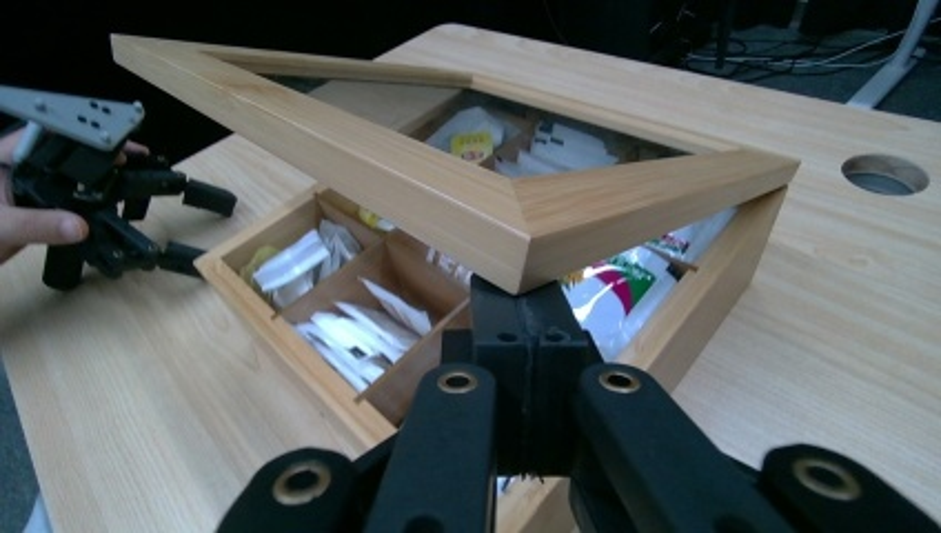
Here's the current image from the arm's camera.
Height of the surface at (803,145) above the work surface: 0 cm
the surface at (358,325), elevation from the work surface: 6 cm
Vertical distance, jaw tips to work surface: 16 cm
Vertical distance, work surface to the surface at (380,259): 7 cm
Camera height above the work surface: 24 cm
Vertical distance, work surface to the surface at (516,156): 7 cm
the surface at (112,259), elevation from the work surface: 6 cm
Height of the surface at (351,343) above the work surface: 7 cm
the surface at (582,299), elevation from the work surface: 6 cm
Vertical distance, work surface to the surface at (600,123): 8 cm
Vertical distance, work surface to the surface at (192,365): 0 cm
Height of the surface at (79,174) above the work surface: 10 cm
